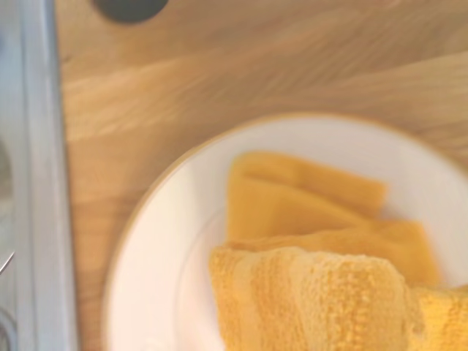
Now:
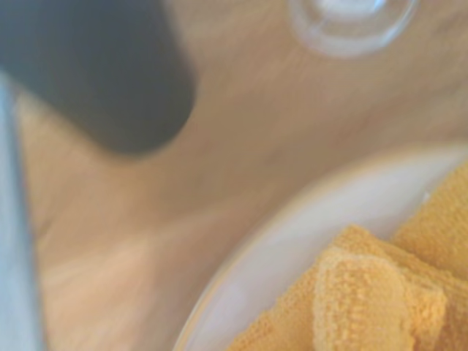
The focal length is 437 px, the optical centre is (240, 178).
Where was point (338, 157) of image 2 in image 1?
[256, 39]
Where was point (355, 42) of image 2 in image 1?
out of view
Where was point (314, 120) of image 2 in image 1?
[245, 14]
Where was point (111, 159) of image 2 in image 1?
[111, 25]
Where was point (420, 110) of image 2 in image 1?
[312, 16]
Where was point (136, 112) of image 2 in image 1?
out of view
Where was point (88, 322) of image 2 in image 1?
[84, 120]
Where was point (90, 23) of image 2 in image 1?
out of view
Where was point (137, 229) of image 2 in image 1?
[122, 70]
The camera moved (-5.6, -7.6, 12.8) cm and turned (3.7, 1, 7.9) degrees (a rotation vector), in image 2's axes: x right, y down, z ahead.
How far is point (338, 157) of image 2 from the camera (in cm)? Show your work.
Same point in image 1: (256, 39)
Lens distortion: small
With the camera's turn undone = (256, 39) rotated by (-3.7, -1, -7.9) degrees = (231, 69)
Shift in x = 231 − 338 = -107 px
Pixels from centre = 231 − 240 = -9 px
Depth = (focal length × move right − pixels from centre × move ahead) / shift = (437 × (-5.6) − (-9) × 12.8) / (-107) = (-2447.2 − (-115.2)) / (-107) = -2332 / (-107) = 21.8 cm
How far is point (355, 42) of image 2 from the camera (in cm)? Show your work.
Same point in image 1: out of view, so can't triangulate
Depth by eye ≈ 23.7 cm
